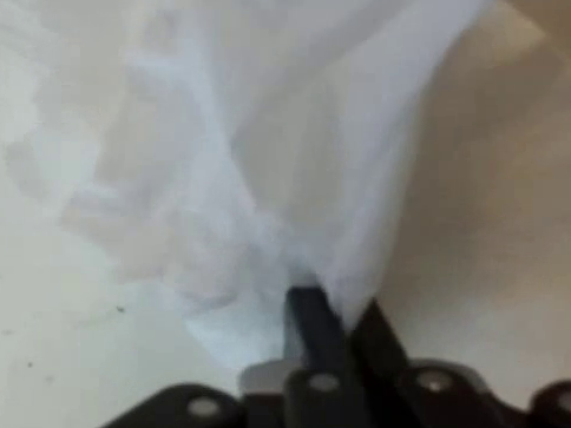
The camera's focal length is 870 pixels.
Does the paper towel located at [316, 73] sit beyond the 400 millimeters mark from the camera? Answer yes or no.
No
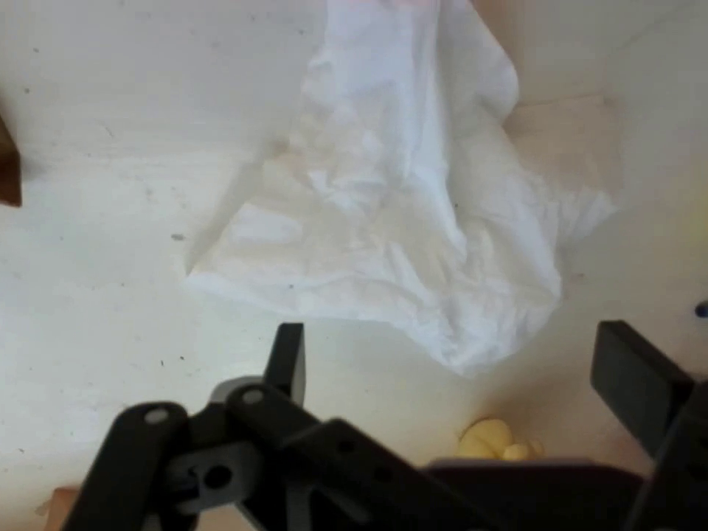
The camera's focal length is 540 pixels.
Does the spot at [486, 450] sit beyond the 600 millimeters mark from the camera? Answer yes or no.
No
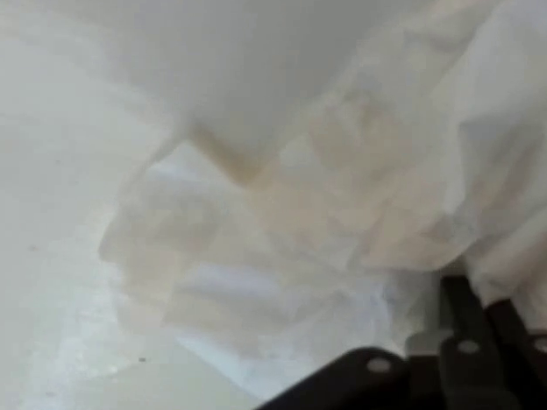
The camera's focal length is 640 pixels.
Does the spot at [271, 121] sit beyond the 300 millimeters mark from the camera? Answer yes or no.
No
